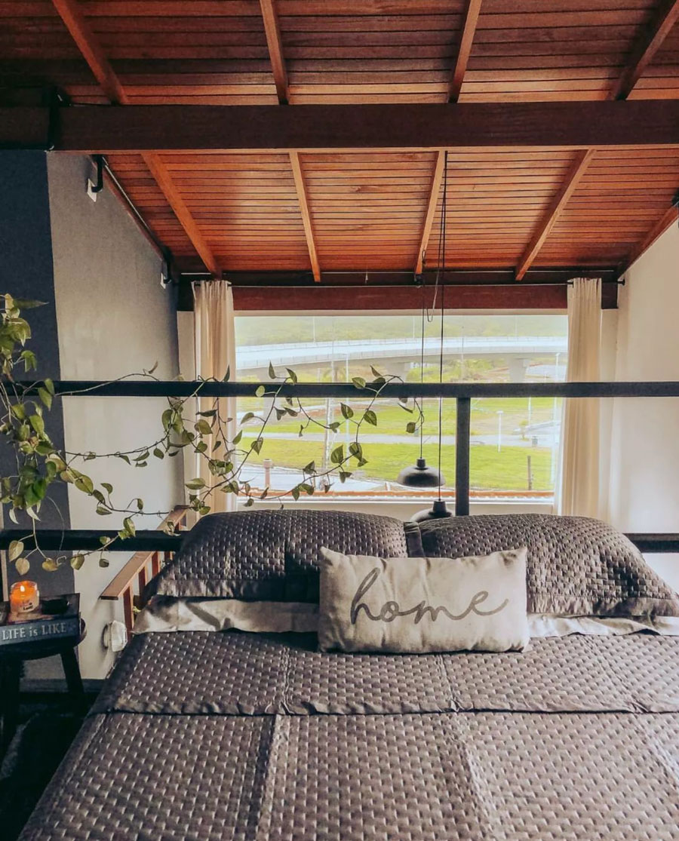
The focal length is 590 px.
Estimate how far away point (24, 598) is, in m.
1.608
